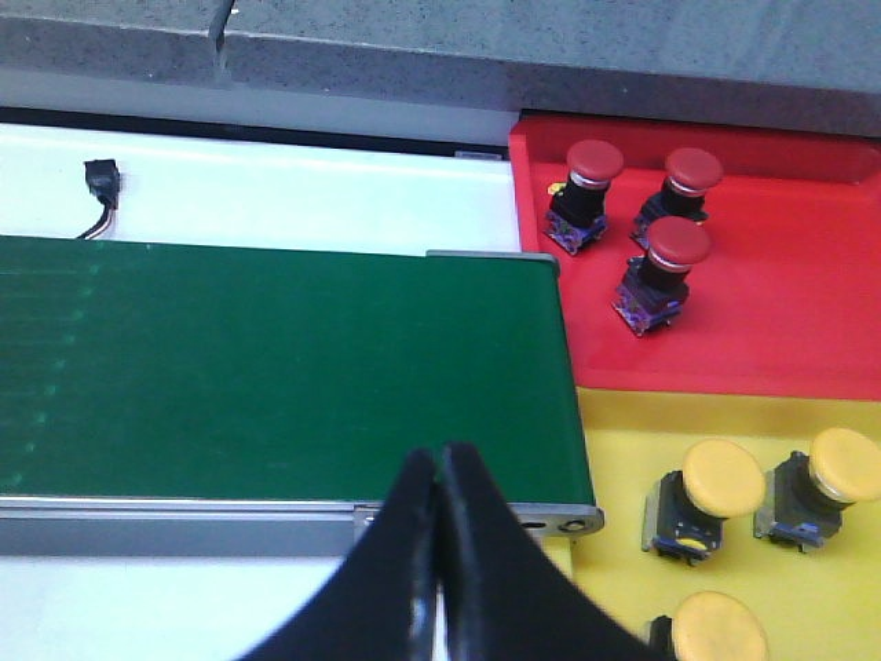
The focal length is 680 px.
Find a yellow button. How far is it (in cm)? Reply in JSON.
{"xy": [723, 478], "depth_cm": 31.0}
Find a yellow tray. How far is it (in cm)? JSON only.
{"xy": [815, 602], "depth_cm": 35.5}
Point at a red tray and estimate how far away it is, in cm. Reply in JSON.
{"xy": [781, 317], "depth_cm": 47.3}
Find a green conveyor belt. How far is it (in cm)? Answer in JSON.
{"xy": [170, 371], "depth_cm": 33.1}
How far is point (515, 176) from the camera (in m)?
0.500
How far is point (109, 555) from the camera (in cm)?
34.0
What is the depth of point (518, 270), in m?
0.390
